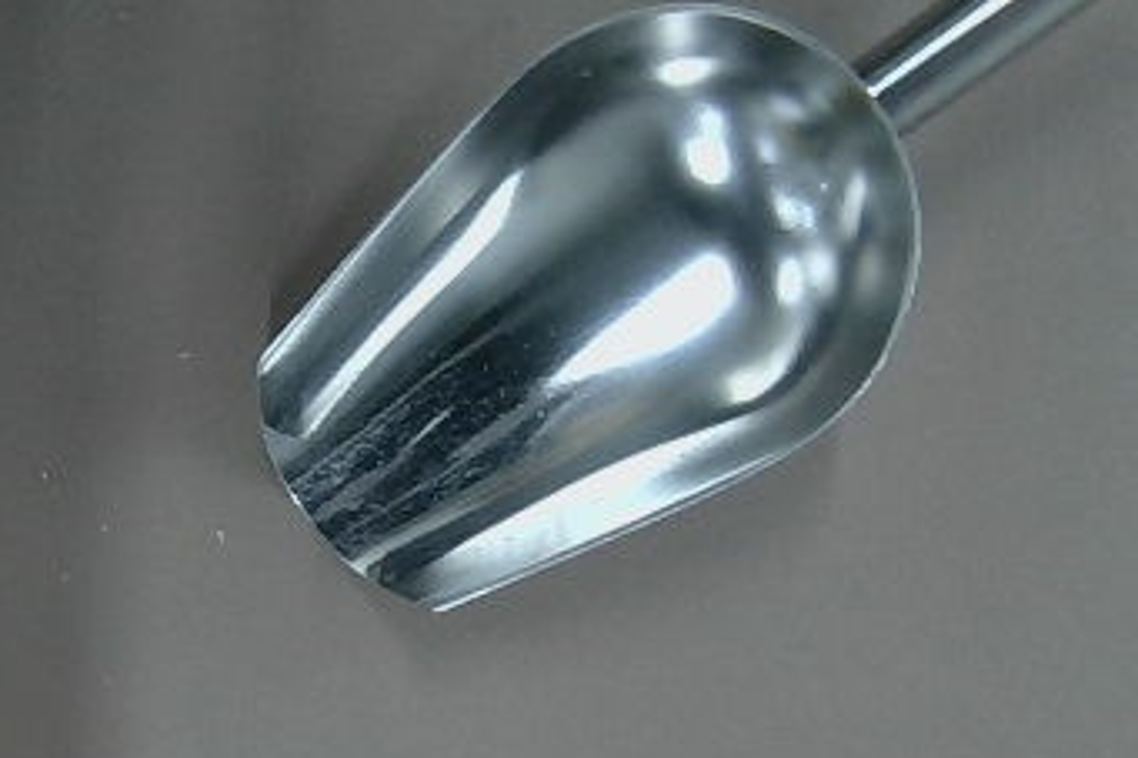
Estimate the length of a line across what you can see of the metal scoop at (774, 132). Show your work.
Real span ≈ 7.6 cm
Edge pixels: (652, 10), (912, 270)
Span in pixels = √((912 − 652)² + (270 − 10)²) = 368 px
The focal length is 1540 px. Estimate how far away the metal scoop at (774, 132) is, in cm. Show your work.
Distance = focal length × real span ÷ span in pixels = 1540 × 7.6 ÷ 368 = 31.8 cm
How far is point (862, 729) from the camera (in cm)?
36.9
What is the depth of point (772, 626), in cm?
36.7
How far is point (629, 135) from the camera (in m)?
0.330
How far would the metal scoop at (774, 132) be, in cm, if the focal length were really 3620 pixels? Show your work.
Distance = focal length × real span ÷ span in pixels = 3620 × 7.6 ÷ 368 = 74.8 cm
